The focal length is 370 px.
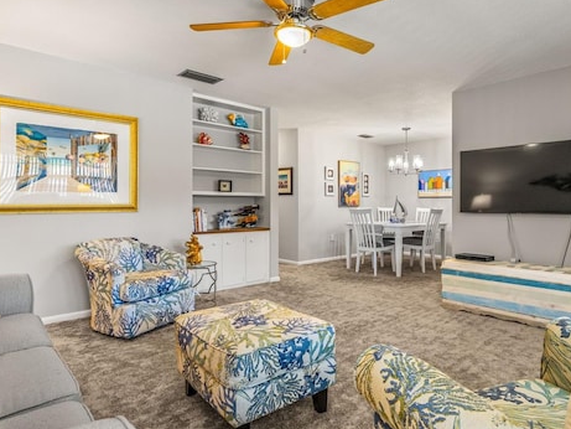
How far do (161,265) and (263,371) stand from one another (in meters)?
2.34

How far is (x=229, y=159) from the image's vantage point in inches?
207

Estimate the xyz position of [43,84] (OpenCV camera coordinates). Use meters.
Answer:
(-2.18, -1.18, 3.57)

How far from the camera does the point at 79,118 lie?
375 centimetres

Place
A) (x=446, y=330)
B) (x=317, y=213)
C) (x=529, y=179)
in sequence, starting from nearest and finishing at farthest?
(x=446, y=330), (x=529, y=179), (x=317, y=213)

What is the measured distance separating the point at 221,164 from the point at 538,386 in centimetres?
452

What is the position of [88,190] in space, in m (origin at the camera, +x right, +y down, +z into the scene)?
(-1.91, -0.24, 3.82)

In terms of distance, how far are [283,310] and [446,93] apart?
363 centimetres

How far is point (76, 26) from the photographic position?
9.71 ft

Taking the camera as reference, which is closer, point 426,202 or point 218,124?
point 218,124

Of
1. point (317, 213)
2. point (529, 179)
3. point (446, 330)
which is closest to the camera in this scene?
point (446, 330)

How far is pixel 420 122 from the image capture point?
5.90m

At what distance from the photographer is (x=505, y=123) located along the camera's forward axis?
3911 mm

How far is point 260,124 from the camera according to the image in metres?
5.27

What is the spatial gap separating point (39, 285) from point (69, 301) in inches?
11.9

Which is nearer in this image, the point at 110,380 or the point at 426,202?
the point at 110,380

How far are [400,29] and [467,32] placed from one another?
0.55m

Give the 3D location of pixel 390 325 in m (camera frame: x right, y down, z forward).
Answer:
(0.94, 0.98, 3.25)

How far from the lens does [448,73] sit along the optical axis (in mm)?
3720

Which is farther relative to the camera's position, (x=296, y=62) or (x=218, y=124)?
(x=218, y=124)

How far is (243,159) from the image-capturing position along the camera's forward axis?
536 cm

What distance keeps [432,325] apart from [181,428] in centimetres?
227

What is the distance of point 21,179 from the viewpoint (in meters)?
3.50
